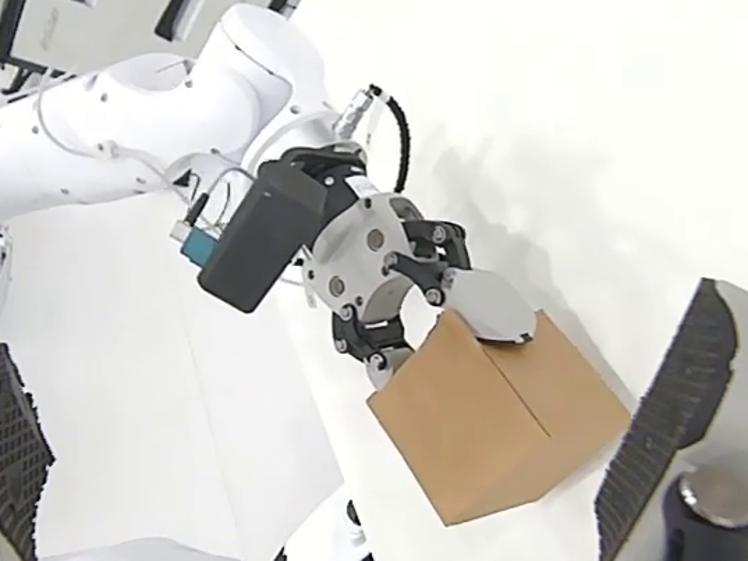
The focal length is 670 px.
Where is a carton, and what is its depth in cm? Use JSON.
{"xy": [499, 432], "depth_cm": 31.9}
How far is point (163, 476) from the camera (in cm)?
233.7
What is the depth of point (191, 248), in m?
0.317
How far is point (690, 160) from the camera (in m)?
0.363
